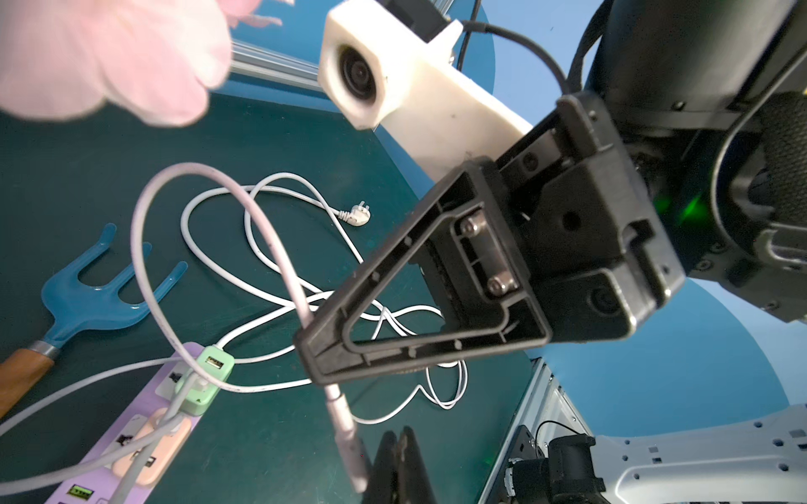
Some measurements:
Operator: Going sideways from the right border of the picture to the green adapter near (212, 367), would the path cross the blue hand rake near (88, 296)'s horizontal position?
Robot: No
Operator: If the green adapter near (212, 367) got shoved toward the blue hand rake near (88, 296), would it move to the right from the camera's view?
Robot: No
